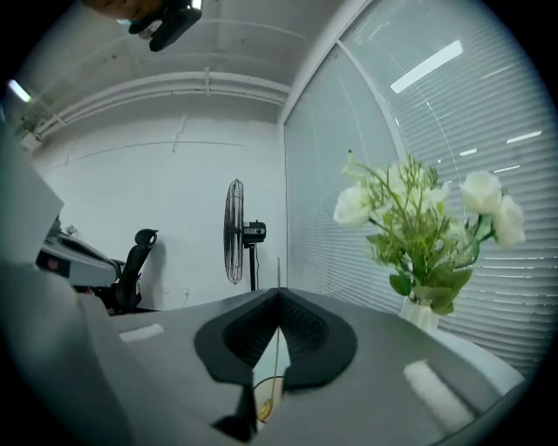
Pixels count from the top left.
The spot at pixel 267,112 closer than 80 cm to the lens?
No.
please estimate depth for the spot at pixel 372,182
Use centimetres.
Maybe 8.6 cm.
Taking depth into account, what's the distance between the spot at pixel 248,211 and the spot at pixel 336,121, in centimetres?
They're about 118.6 cm apart.
